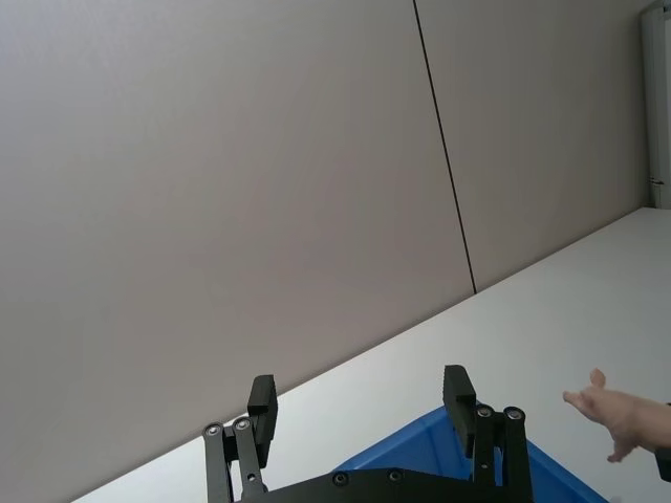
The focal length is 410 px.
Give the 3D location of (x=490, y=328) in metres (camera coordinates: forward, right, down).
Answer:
(0.565, 0.209, 0.113)

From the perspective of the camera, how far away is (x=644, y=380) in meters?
0.411

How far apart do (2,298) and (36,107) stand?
19.5 cm

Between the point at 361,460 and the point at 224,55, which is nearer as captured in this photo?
the point at 361,460

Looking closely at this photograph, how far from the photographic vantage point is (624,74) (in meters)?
0.698

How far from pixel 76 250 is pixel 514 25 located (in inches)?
25.62

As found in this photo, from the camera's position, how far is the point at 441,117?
0.589 m

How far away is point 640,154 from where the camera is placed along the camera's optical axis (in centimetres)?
75.2

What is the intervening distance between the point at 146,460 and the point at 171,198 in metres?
0.327

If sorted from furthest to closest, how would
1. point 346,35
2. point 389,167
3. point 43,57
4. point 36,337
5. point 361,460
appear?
point 389,167
point 346,35
point 36,337
point 43,57
point 361,460

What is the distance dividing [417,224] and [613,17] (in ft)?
1.566

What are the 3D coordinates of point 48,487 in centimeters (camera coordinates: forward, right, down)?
(46.6, -32.8, 27.5)

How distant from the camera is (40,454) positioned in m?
0.456

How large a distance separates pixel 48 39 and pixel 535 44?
0.631 metres

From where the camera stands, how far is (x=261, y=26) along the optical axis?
476mm

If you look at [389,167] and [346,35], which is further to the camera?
[389,167]

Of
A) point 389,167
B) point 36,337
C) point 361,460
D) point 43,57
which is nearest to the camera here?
point 361,460

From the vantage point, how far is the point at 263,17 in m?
0.475

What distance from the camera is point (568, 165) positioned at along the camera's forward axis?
2.276 ft

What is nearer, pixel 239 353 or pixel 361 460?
pixel 361 460

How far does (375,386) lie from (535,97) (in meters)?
0.499

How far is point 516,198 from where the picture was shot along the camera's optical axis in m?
0.668

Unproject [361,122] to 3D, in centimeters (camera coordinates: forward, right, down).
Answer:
(54.3, 3.1, -16.3)
